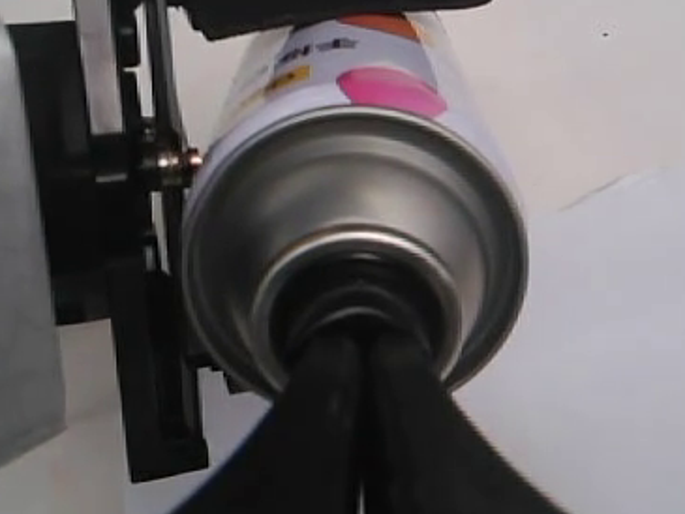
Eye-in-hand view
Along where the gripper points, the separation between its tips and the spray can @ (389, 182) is 38 millimeters.
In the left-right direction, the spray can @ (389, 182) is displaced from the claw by 5 millimeters to the right.
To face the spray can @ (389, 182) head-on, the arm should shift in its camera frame up.
